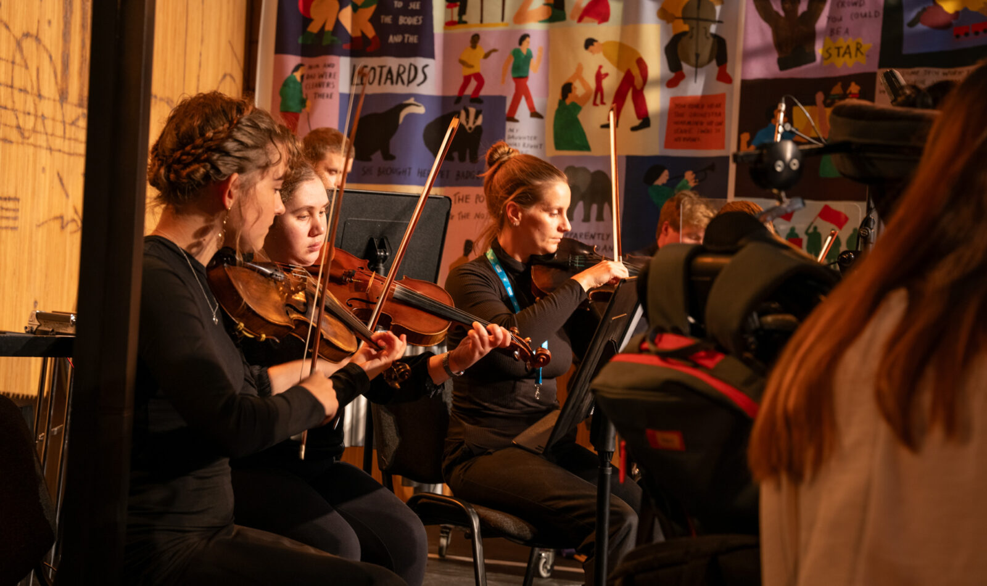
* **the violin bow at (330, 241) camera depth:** 2.18m
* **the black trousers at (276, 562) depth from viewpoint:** 2.16m
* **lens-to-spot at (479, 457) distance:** 3.04m
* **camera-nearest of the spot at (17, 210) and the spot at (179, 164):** the spot at (179, 164)
